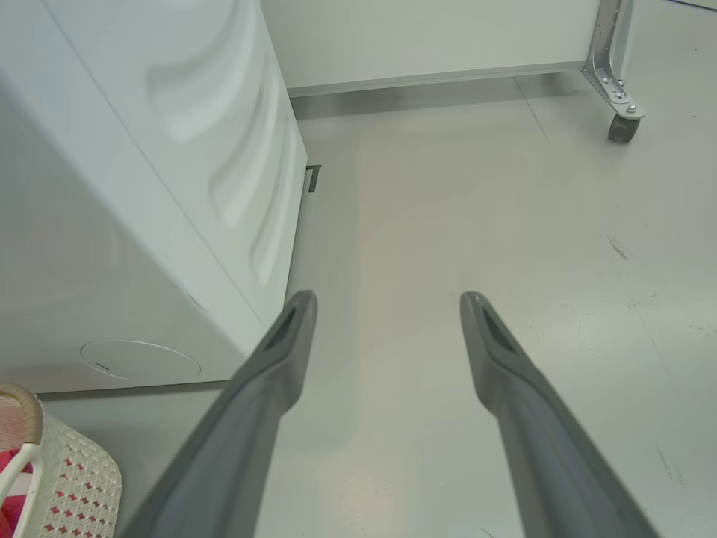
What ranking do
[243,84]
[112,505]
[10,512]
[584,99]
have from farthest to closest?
[584,99], [243,84], [112,505], [10,512]

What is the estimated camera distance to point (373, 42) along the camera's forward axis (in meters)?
0.67

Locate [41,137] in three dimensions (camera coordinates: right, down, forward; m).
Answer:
(-0.153, -0.063, 0.181)

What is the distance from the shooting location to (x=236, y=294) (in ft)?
1.14

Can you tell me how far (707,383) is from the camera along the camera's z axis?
1.139 ft

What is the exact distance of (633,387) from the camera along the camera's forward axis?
358 millimetres

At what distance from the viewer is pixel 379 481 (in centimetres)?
33.6

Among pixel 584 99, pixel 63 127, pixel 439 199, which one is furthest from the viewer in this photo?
pixel 584 99

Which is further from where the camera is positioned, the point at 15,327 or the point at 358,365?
the point at 358,365

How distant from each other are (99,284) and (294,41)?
58.2 cm

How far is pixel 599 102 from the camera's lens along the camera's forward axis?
0.72 m

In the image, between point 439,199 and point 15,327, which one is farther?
point 439,199

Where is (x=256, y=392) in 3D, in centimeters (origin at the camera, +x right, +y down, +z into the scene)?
(-2.1, 2.5, 7.5)

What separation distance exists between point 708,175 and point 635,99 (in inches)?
9.90

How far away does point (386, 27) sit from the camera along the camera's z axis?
65.1 cm

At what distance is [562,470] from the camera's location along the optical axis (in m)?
0.06

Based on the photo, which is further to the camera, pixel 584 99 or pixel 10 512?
pixel 584 99

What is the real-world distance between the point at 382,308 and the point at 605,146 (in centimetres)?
49.8

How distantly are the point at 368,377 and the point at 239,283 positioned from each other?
0.571 feet

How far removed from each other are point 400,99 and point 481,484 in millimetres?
757

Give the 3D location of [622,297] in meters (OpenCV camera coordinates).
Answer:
(0.321, 0.033, 0.430)

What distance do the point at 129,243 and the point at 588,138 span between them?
2.371 ft

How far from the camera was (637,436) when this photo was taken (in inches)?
12.85
